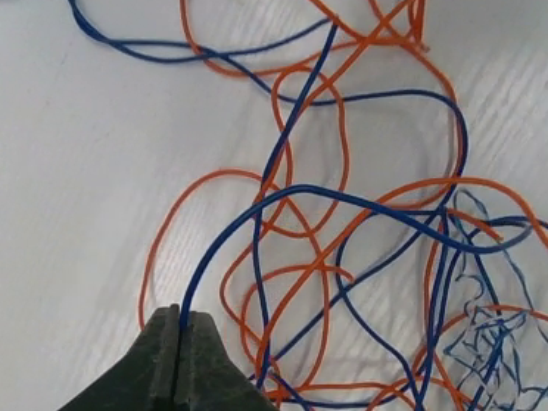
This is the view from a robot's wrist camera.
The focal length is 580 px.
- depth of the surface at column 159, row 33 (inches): 9
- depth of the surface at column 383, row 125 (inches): 9
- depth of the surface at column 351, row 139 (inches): 9
